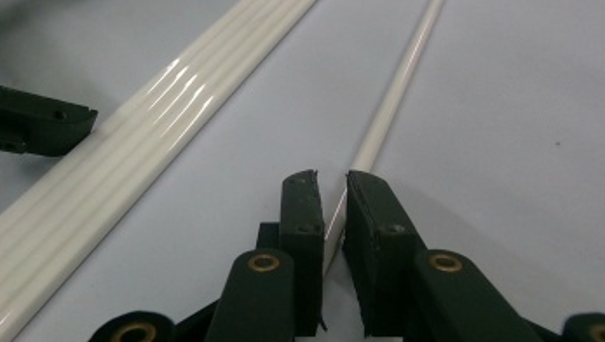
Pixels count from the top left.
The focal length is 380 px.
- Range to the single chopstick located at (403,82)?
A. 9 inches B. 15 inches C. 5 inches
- C
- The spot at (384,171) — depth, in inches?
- 5 inches
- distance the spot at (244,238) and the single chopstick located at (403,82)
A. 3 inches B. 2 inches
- A
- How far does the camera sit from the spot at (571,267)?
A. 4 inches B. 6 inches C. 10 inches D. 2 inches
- A
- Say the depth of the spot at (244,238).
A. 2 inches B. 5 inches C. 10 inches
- B
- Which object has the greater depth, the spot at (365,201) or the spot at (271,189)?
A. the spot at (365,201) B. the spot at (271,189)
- B
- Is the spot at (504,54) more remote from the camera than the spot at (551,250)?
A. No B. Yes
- B
